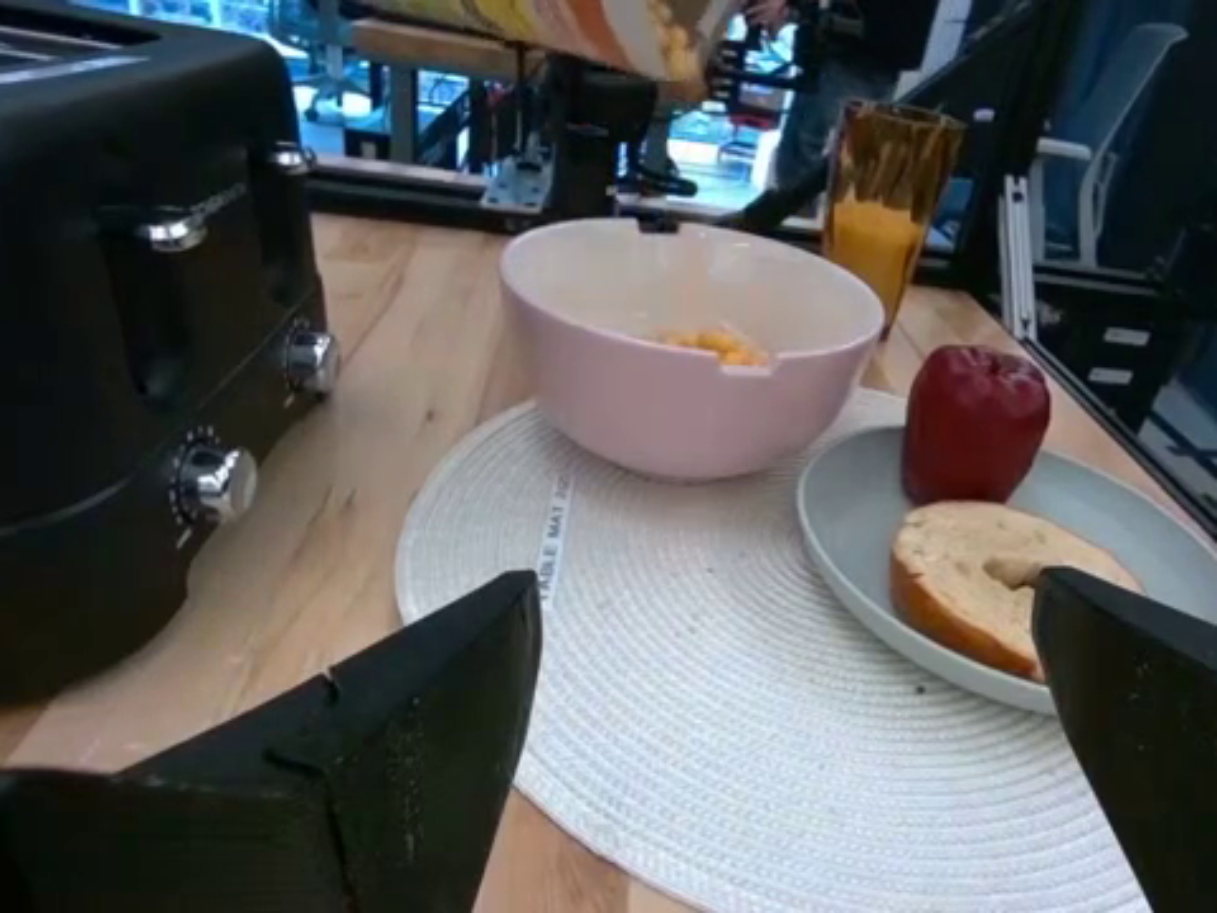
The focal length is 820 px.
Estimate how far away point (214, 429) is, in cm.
30.0
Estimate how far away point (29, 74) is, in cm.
22.4
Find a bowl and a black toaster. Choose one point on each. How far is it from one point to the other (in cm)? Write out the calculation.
Bowl: at (693, 419), depth ≈ 34.2 cm
Black toaster: at (117, 358), depth ≈ 23.9 cm
Difference in the image plane ≈ 16.7 cm
Depth difference = 34.2 − 23.9 = 10.3 cm
Straight-line distance = √(difference in the image plane² + depth difference²) = √(16.7² + 10.3²) = 19.6 cm
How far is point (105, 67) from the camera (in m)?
0.251
